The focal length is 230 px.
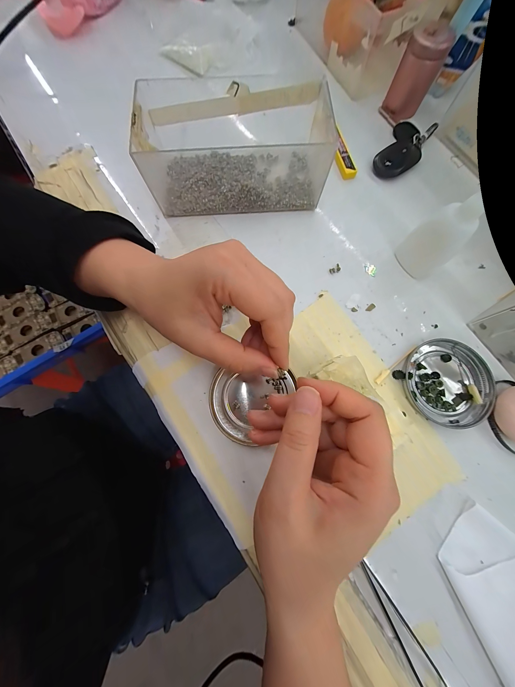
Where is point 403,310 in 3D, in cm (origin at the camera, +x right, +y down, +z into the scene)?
(15.0, -3.4, 23.6)

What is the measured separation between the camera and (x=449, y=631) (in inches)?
6.87

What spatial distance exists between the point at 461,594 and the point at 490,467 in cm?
10.1

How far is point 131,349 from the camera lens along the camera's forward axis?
8.80 inches

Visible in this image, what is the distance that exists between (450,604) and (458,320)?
23.9cm

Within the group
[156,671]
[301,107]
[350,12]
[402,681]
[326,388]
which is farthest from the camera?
[156,671]

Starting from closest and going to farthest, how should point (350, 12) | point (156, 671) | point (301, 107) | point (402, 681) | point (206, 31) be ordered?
1. point (402, 681)
2. point (301, 107)
3. point (350, 12)
4. point (206, 31)
5. point (156, 671)

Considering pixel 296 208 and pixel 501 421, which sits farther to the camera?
pixel 296 208

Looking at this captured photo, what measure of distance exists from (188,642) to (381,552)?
112.5cm

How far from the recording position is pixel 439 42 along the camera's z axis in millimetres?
243

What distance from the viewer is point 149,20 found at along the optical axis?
0.368 meters

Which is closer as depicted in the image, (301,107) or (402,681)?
(402,681)

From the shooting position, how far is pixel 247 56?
334 millimetres

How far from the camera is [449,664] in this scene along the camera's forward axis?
16.8 centimetres

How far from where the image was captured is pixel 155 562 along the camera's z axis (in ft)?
1.013

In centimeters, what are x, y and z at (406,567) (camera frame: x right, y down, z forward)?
(11.9, 17.9, 18.4)

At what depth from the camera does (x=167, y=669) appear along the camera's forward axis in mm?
771

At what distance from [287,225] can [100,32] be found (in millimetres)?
422

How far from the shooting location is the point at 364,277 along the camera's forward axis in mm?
247

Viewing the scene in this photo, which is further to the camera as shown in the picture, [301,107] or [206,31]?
[206,31]

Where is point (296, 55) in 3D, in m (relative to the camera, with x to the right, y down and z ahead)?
(0.059, -0.440, 0.353)

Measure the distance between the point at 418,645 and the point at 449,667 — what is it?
2.1cm

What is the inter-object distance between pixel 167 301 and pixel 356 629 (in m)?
0.271
